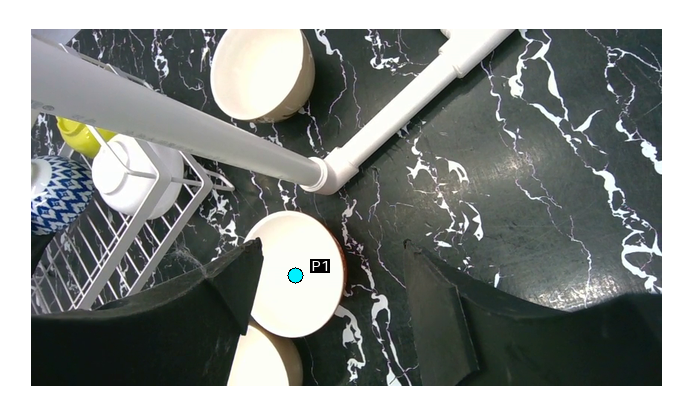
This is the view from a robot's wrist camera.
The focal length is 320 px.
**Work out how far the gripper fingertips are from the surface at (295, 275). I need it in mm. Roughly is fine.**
197 mm

